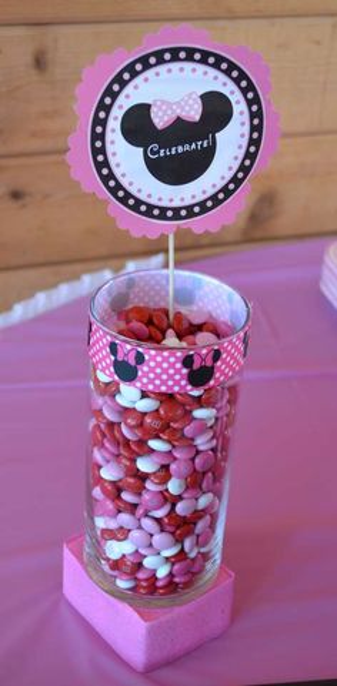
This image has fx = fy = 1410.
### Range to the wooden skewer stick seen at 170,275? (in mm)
The depth is 790 millimeters.

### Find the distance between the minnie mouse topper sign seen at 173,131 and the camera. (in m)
0.757 meters from the camera.

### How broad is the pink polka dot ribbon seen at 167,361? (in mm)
roughly 23 millimeters

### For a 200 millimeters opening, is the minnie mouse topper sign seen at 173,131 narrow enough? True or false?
true

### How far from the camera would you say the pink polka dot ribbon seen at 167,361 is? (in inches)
Estimated at 29.1 inches.

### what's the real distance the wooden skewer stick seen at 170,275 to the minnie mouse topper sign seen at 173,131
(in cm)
About 8.2 centimeters apart.

